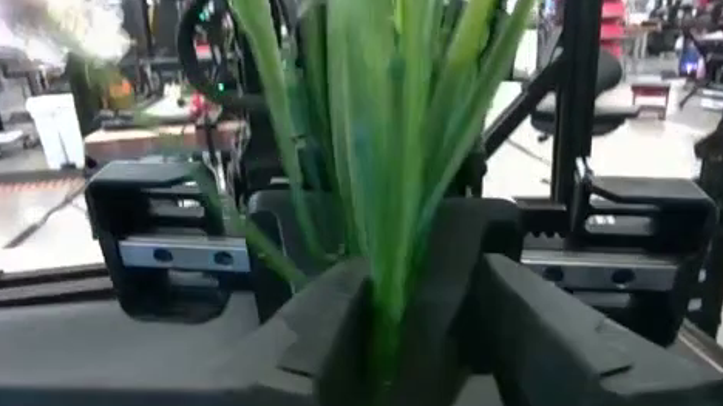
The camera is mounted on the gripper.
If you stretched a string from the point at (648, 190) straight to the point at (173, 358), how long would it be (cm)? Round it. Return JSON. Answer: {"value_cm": 42}
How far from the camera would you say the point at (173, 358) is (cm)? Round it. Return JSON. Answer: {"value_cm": 45}
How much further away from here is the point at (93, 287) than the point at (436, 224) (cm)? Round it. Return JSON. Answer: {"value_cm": 44}
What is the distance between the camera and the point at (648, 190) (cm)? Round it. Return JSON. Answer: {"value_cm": 13}
